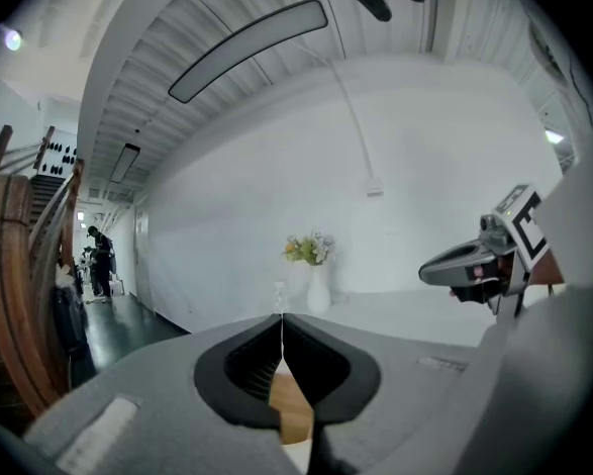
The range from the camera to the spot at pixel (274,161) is 105 cm.
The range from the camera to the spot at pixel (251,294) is 107 cm.
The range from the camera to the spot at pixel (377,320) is 61 cm.
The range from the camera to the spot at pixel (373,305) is 70 cm.
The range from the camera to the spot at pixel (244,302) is 109 cm.
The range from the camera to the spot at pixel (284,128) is 103 cm.
